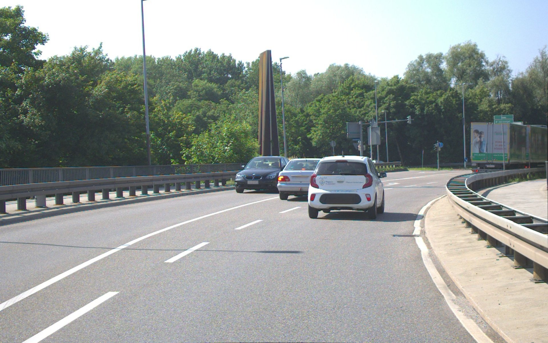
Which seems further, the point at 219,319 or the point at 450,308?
the point at 450,308

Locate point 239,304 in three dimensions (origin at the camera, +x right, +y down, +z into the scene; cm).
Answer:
(-34, 140, 1014)

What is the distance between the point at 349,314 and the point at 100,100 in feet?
115

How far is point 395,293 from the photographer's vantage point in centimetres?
1101

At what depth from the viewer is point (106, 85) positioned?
4845cm

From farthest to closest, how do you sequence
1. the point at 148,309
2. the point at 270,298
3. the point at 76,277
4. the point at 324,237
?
the point at 324,237 > the point at 76,277 > the point at 270,298 > the point at 148,309

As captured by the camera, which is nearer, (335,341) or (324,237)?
(335,341)

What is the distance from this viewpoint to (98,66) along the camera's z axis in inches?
1875

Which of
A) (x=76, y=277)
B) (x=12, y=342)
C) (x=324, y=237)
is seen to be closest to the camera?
(x=12, y=342)

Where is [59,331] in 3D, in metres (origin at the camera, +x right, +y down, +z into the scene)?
(-1.87, 1.43, 8.59)

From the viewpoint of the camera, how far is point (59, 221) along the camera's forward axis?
22.3 meters

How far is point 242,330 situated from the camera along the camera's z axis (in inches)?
343

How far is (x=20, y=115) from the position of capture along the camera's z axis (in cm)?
4195

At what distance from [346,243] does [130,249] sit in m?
3.76

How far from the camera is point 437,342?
816 cm

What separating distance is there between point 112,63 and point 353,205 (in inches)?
1121

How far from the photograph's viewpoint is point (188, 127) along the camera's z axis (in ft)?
194

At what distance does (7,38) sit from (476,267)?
3599cm

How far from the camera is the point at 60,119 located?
1665 inches

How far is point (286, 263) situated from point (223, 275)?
1.73 m

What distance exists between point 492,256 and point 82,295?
19.3ft

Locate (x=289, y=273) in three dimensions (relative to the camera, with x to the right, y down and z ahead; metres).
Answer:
(0.22, 1.36, 12.68)

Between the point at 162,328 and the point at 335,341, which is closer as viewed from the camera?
the point at 335,341
